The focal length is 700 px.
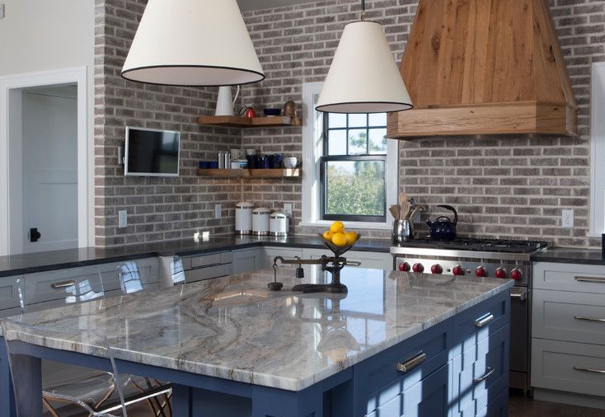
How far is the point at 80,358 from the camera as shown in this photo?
2193mm

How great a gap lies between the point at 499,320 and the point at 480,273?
1.18 metres

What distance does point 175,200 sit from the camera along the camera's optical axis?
5.62m

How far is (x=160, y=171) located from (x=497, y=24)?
266 cm

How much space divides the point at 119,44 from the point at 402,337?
11.7ft

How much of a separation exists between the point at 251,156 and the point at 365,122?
1042mm

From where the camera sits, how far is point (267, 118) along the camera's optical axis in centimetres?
590

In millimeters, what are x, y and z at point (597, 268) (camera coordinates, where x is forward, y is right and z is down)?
(4276, 1802, 364)

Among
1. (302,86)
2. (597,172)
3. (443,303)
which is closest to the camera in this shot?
(443,303)

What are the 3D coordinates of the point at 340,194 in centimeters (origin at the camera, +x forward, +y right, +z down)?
(598, 32, -12)

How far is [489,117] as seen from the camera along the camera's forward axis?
15.1 feet

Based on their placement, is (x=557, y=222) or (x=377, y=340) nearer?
(x=377, y=340)

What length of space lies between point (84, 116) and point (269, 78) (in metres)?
1.77

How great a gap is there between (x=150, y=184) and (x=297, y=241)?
1208 mm

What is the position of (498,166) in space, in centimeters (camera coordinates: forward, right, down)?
(515, 144, -31)

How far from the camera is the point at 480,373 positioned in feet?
10.3

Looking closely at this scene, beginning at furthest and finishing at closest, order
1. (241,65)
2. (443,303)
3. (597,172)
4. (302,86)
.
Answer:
(302,86), (597,172), (443,303), (241,65)

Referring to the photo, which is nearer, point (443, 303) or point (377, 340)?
point (377, 340)

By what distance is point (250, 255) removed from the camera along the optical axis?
18.0 feet

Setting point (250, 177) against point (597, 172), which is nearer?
point (597, 172)

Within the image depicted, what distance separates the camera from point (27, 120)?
5626 mm

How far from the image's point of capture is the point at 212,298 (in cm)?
288

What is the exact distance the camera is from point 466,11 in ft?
15.9
